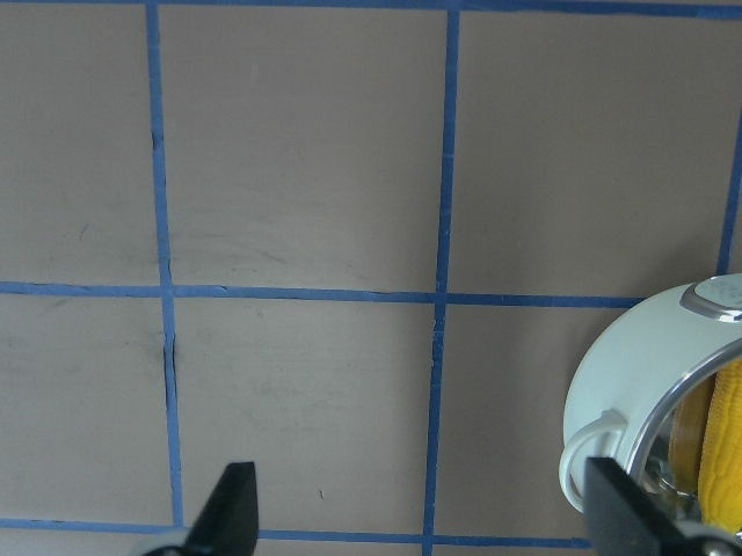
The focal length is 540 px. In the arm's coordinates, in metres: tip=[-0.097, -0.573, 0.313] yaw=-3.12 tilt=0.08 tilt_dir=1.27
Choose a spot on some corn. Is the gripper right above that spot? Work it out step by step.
Corn: at (720, 480)
Spot straight below the gripper: (397, 282)
Gap right in the image ≈ 0.246 m
Gap up in the image ≈ -0.141 m
Image right, in the arm's axes = (cos(yaw), sin(yaw)) = (cos(-3.12), sin(-3.12)) = (-1.000, -0.022)
Image up, in the arm's axes = (-sin(yaw), cos(yaw)) = (0.022, -1.000)
Move = gap right × image right + gap up × image up = 0.246 × (-1.000, -0.022) + (-0.141) × (0.022, -1.000) = (-0.249, 0.136) m
Target = tip + move = (-0.097, -0.573) + (-0.249, 0.136) = (-0.346, -0.437) m
Distance to move = √((-0.249)² + 0.136²) = 0.284 m
Lined up (within 0.02 m)? 0.284 ≥ 0.02, so no
